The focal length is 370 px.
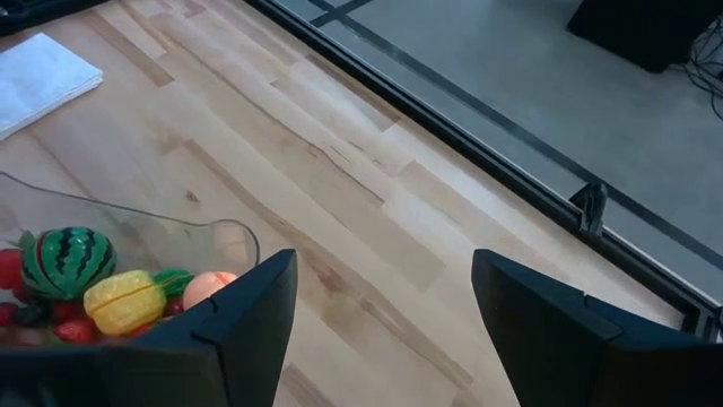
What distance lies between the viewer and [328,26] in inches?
80.68

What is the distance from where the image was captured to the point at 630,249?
414 millimetres

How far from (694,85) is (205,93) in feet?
9.271

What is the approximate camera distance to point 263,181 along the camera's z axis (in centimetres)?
41.9

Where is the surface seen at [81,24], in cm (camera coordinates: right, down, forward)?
(-39.5, -25.3, 51.8)

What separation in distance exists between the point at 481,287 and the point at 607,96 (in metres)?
2.406

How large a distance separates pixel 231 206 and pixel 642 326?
38.3 centimetres

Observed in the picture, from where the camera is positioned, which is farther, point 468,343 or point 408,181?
point 408,181

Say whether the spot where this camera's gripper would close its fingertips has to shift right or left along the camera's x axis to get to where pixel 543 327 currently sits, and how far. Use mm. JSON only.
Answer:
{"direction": "right", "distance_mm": 28}

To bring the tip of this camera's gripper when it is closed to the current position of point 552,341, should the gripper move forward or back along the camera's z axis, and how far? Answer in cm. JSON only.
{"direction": "back", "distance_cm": 3.5}

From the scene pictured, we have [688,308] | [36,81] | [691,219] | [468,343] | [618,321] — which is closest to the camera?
[618,321]

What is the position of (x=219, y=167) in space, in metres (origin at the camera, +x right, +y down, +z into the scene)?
(-0.160, -0.040, 0.421)

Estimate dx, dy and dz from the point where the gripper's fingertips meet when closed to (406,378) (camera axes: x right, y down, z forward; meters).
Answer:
(0.031, 0.139, 0.220)

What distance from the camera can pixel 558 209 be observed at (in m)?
0.431

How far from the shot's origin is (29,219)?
1.183 feet

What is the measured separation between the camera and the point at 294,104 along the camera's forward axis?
487 mm

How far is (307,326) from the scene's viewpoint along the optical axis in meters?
0.342

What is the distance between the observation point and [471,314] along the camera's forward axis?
368 millimetres

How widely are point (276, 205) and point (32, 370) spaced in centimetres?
37.5

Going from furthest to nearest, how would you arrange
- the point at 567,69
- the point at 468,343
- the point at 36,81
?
the point at 567,69, the point at 36,81, the point at 468,343

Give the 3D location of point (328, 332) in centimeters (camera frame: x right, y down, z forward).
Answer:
(-2.9, 12.1, 34.1)

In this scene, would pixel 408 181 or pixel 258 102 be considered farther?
pixel 258 102

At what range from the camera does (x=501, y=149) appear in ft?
5.607

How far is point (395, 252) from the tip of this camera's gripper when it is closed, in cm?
28.7

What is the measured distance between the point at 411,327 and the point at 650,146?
210.2 centimetres

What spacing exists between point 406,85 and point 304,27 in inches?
54.61

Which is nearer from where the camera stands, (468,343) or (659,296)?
(468,343)
